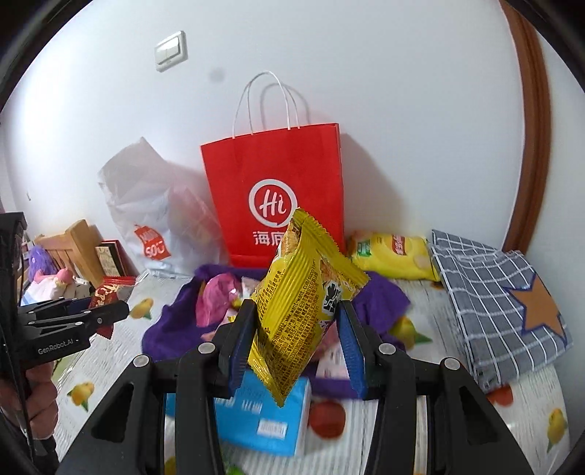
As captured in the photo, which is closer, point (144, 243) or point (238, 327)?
point (238, 327)

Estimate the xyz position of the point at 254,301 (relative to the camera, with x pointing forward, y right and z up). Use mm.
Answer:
(112, -22, -27)

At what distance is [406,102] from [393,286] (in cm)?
33.2

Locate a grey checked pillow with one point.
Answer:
(501,299)

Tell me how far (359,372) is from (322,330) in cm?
3.7

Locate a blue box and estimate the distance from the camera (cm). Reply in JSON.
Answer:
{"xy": [263, 417], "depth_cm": 16.4}

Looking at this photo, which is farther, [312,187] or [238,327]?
[312,187]

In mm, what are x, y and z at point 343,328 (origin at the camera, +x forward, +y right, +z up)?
(102, 22, -38)

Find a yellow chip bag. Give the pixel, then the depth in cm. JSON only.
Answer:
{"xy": [391, 251], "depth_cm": 39.8}

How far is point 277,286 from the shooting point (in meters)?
0.105

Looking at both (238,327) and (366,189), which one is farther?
(366,189)

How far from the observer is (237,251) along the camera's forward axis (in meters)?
0.432

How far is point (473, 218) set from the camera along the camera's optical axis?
0.401 metres

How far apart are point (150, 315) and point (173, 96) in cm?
47.1

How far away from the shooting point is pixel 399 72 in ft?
0.919

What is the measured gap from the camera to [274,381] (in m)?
0.102

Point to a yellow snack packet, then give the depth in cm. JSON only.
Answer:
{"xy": [300, 314], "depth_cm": 10.3}

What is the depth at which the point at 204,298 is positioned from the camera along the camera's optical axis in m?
0.327

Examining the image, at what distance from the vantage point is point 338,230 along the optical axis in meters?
0.356

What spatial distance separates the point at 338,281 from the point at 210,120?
44.3cm

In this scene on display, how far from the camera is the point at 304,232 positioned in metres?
0.105
